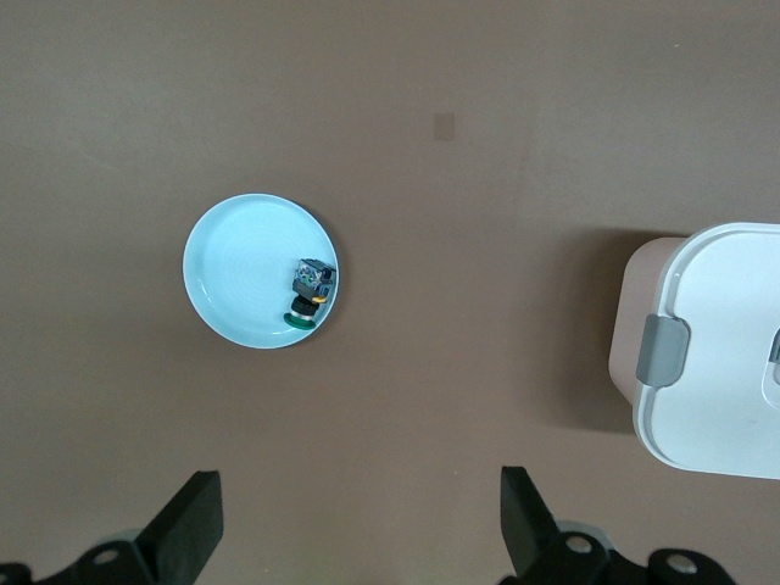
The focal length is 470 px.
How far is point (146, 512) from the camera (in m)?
0.649
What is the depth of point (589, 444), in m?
0.605
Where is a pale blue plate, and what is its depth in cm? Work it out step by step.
Location: (245, 249)
Opposite edges: (231, 340), (282, 199)
Apparent size = √((282 − 231)² + (340 − 199)²) = 150 px
Actual size ≈ 18.2 cm
Depth = focal length × actual size / apparent size = 470 × 18.2 / 150 = 57.0 cm
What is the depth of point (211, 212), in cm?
54.3
